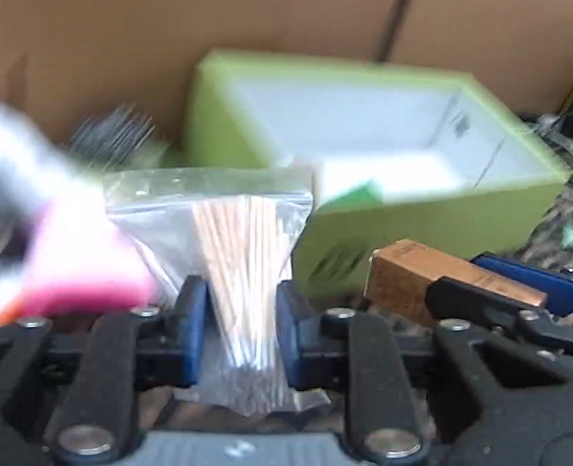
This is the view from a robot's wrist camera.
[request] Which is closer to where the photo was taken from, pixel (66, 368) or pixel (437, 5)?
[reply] Pixel (66, 368)
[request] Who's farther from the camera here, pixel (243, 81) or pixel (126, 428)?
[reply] Pixel (243, 81)
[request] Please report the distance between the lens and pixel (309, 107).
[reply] Approx. 43.4 centimeters
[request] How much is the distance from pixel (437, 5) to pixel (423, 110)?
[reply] Approx. 10.7 centimeters
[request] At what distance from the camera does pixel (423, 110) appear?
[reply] Approx. 49.9 centimeters
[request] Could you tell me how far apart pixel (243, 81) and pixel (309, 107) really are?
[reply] Approx. 7.1 centimeters
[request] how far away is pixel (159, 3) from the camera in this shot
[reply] Approx. 31.8 centimeters
